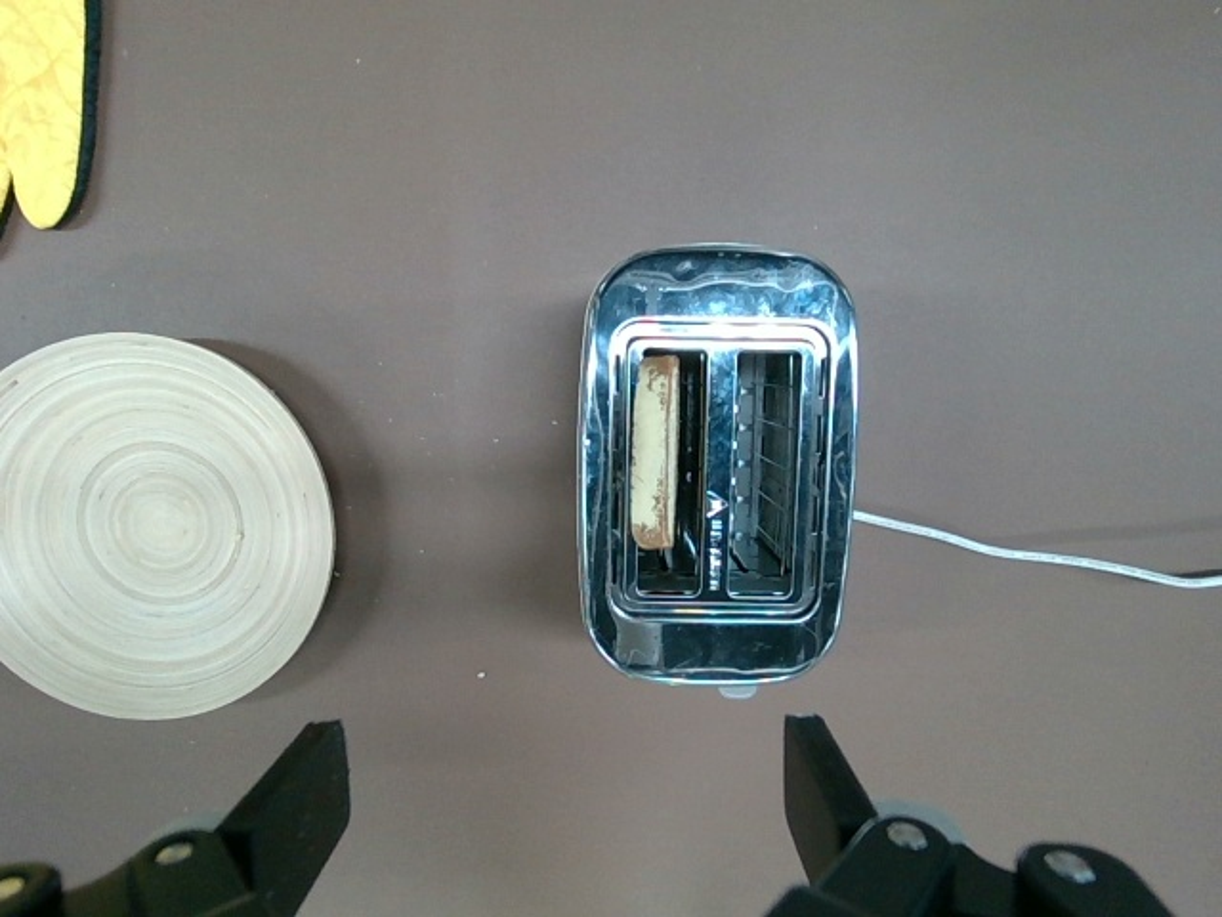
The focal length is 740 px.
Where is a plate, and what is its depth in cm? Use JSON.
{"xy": [155, 528], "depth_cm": 58.9}
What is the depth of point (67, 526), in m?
0.583
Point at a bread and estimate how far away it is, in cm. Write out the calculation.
Pixel: (657, 453)
Edges: (654, 356), (654, 549)
Size in pixels = 549 - 356 = 193 px
Real size ≈ 10.4 cm
Depth = focal length * real size / size in pixels = 740 * 10.4 / 193 = 39.9 cm
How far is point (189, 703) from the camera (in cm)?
58.4
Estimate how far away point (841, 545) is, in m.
0.418
